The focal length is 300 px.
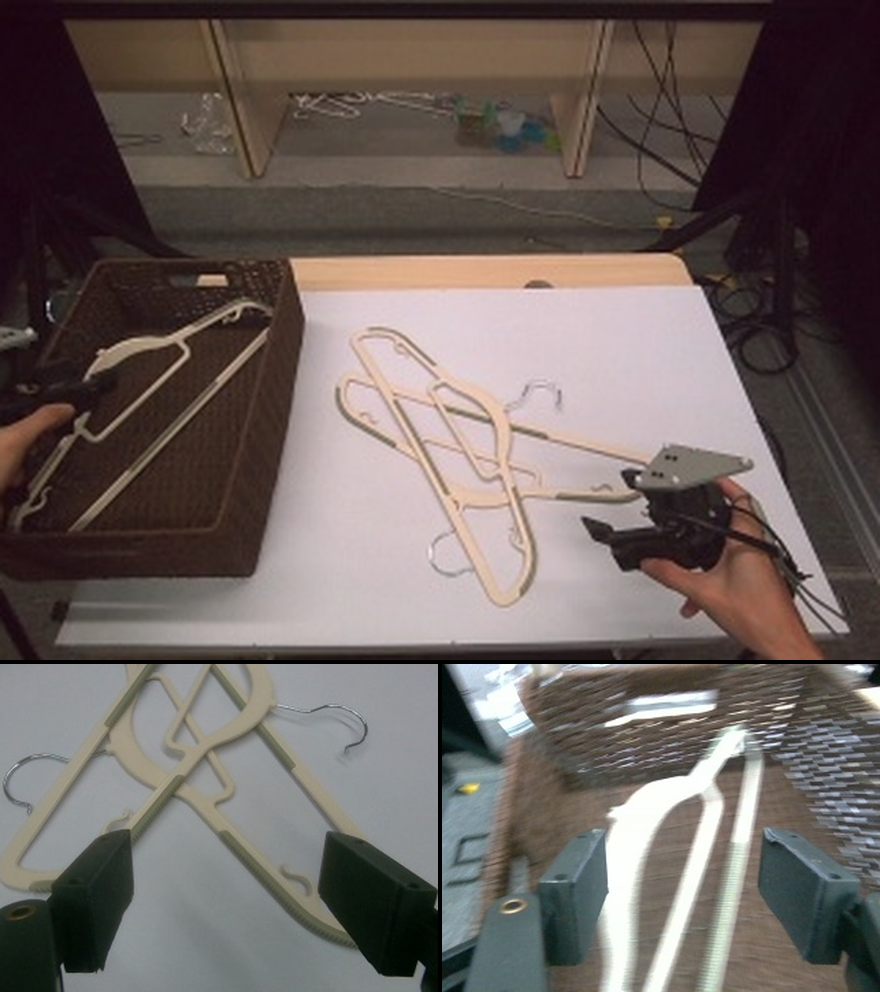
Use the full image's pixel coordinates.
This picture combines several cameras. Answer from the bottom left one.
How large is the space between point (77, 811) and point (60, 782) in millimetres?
29

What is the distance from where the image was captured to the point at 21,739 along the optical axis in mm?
226

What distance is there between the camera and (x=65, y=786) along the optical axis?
209 mm

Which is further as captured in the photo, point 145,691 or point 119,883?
point 145,691

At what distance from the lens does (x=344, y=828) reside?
0.212 meters

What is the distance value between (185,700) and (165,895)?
0.176 meters

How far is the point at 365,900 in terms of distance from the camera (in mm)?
81

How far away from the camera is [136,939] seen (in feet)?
0.544

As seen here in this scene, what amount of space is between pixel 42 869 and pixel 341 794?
215 millimetres

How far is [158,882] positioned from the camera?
18.3 cm

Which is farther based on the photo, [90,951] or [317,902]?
[317,902]

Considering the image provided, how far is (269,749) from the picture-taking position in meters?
0.244

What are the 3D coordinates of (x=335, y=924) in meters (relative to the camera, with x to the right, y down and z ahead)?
(0.068, 0.056, 0.178)

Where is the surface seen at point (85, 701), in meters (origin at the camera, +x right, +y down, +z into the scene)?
(-0.117, -0.111, 0.253)

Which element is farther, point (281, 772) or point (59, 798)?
point (281, 772)

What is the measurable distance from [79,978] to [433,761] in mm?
301

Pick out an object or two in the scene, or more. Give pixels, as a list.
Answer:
- crossed hangers [184, 767]

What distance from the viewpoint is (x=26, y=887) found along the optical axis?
0.173 metres
